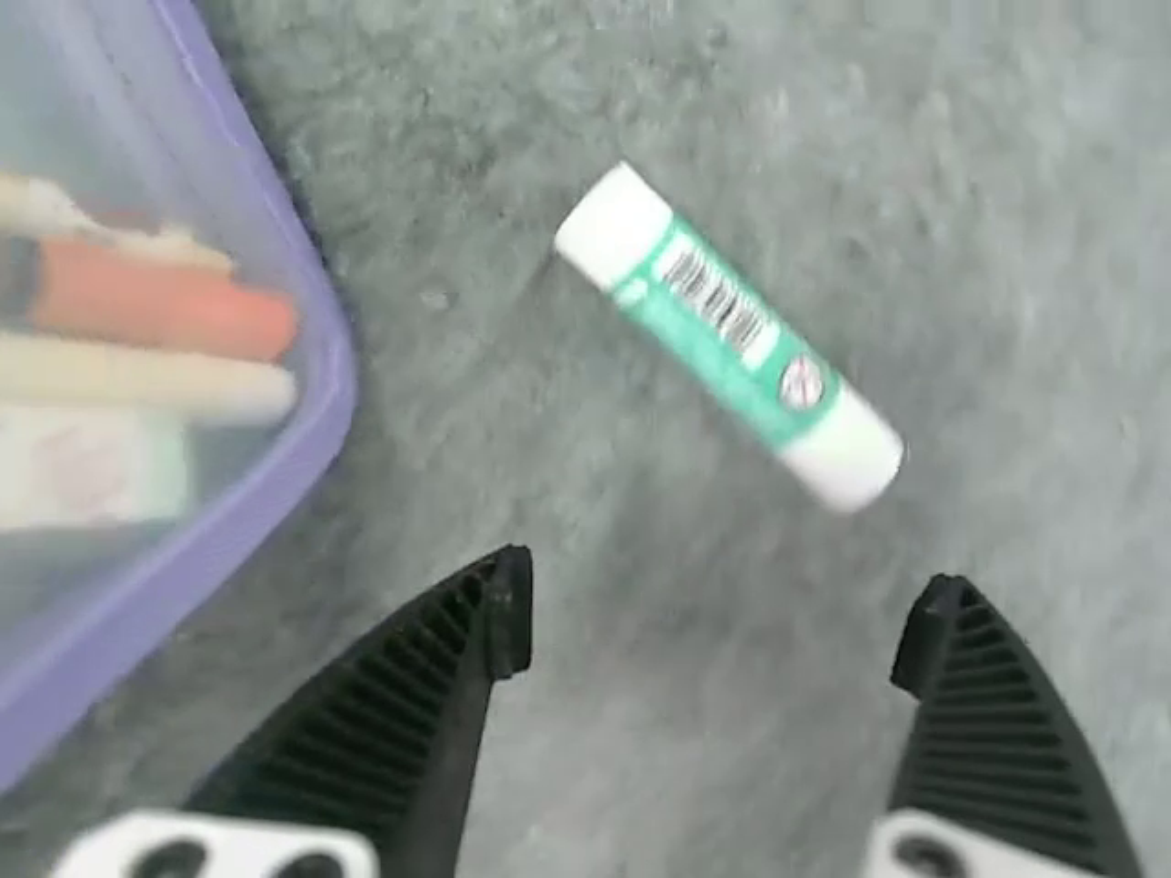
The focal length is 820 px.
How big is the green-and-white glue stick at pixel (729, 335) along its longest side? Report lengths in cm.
8.4 centimetres or so.

